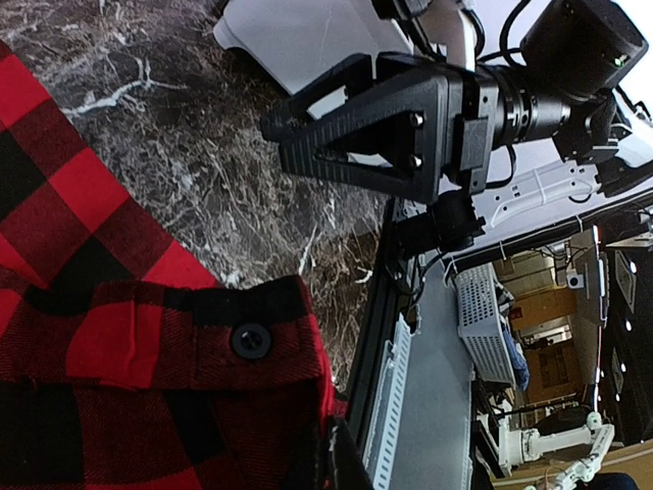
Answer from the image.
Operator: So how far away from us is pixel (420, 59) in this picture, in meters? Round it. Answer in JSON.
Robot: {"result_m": 0.17}
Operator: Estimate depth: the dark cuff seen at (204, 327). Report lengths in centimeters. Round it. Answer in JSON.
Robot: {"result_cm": 11}
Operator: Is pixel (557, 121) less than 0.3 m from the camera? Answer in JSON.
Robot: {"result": true}
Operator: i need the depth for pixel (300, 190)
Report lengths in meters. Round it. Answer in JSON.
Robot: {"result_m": 0.38}
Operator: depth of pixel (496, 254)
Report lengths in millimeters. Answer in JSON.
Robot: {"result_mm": 764}
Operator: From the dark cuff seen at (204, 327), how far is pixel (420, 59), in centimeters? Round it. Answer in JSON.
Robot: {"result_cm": 17}
